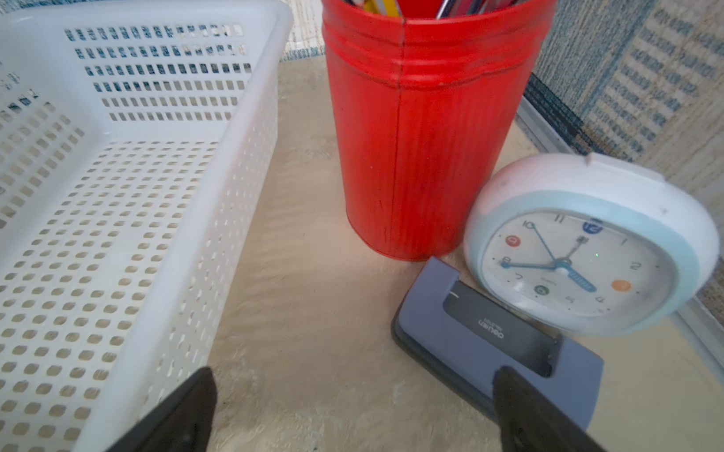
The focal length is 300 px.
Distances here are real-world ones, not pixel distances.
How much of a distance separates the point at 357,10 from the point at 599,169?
125 millimetres

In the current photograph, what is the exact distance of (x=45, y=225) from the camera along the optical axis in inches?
10.05

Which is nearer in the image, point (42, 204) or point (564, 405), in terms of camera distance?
point (564, 405)

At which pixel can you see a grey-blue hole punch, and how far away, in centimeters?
(463, 338), 16.5 centimeters

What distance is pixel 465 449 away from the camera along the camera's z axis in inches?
6.41

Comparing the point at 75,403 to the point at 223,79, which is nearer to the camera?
the point at 75,403

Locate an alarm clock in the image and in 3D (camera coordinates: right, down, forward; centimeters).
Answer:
(587, 250), at (11.6, 1.2, 15.7)

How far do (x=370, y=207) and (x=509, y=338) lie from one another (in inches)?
4.18

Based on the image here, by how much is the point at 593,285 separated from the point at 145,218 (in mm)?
334

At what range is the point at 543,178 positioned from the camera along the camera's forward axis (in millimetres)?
149

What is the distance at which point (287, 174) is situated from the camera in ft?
0.905

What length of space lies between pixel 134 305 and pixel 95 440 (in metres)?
0.160

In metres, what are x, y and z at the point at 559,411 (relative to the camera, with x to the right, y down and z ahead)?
(0.049, 0.043, 0.076)

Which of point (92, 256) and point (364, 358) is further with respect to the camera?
point (92, 256)

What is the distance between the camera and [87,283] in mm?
227

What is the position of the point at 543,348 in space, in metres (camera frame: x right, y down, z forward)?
(0.100, 0.063, 0.168)

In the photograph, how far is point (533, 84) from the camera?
377 mm

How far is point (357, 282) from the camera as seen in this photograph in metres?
0.210

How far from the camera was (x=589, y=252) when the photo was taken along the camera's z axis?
15.7cm
